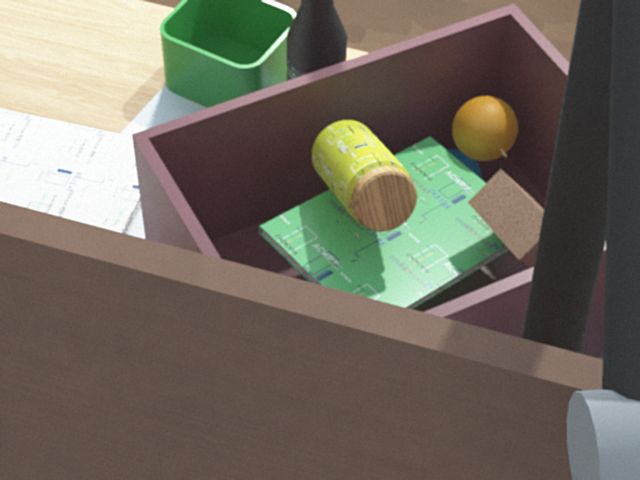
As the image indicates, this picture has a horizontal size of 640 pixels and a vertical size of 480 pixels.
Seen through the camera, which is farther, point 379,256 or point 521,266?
point 521,266

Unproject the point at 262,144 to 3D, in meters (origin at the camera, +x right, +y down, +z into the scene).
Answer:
(-0.054, -0.090, 1.310)

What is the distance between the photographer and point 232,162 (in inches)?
51.48

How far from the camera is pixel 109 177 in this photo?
1.418 metres

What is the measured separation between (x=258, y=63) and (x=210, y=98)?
82mm

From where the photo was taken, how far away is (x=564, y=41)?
9.690 feet

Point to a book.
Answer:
[399,253]

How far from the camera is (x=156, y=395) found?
774 millimetres

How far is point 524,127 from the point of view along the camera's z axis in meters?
1.402

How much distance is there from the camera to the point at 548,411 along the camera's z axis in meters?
0.668

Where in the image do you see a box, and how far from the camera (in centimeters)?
(510,215), 122.3 centimeters

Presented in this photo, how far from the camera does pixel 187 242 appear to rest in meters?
1.183

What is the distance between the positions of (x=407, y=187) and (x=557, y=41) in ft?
6.030

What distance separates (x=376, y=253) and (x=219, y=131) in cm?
18.1

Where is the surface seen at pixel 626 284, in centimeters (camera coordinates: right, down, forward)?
(13.1, 1.9, 59.6)

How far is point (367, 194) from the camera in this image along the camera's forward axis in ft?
3.924

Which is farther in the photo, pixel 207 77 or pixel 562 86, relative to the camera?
pixel 207 77

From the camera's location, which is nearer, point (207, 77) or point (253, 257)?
point (253, 257)

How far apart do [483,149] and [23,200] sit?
1.509 ft
